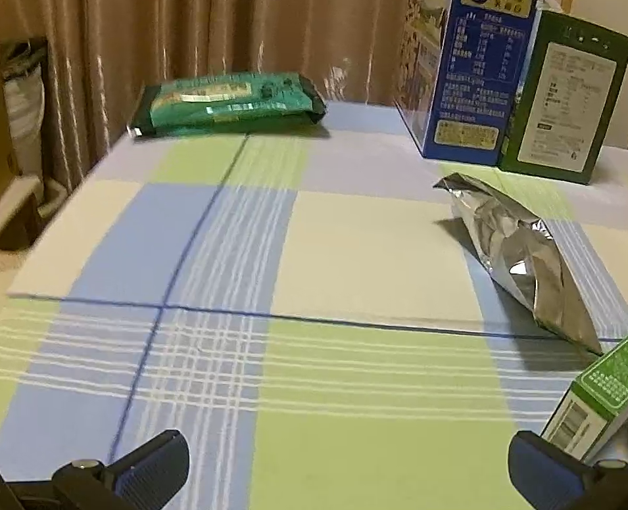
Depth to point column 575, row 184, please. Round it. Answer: 21in
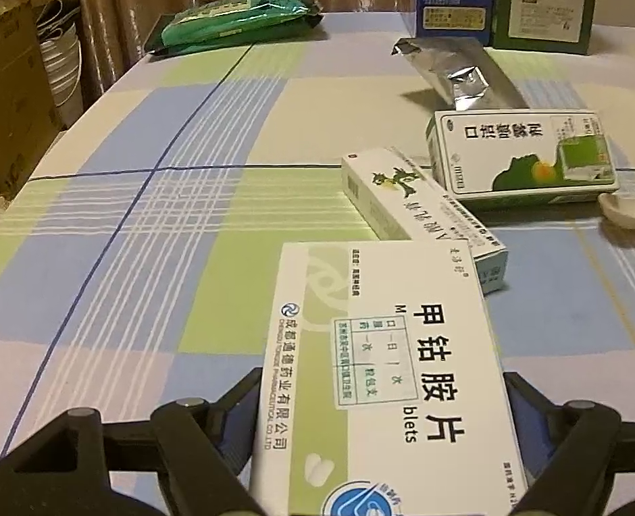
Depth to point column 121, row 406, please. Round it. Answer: 8in
